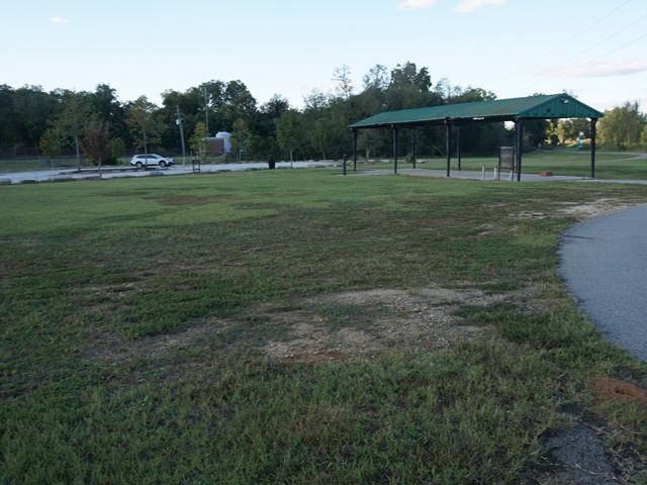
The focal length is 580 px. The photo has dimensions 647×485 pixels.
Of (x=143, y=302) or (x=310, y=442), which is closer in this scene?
(x=310, y=442)

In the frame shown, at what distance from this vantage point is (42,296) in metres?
6.65

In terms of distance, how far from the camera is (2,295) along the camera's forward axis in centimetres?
670

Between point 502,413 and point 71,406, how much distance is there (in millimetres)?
2736

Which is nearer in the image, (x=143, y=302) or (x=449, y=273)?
(x=143, y=302)

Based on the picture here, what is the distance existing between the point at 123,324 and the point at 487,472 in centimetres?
378

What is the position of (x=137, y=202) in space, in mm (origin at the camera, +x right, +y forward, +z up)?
(-6249, 19391, 1345)

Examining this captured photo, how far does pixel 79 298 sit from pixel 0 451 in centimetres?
351

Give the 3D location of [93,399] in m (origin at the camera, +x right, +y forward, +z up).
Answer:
(-1.52, 3.80, -1.04)

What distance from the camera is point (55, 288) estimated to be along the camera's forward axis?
702cm

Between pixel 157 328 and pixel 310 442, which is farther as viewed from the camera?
pixel 157 328

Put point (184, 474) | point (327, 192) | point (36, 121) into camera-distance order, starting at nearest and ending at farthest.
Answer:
point (184, 474), point (327, 192), point (36, 121)

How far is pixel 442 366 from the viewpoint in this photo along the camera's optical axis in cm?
424

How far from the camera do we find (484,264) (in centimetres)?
799

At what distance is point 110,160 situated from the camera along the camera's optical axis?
211 feet

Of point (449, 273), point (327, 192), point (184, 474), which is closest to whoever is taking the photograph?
point (184, 474)

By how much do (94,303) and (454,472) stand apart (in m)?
4.67

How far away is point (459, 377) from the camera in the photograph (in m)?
4.06

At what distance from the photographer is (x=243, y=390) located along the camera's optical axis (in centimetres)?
393

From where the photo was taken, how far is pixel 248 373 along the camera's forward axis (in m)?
4.20

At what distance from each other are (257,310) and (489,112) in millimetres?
24305

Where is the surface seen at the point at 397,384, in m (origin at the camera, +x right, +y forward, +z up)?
(0.51, 3.96, -0.98)

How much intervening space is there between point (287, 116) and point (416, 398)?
56.6 m
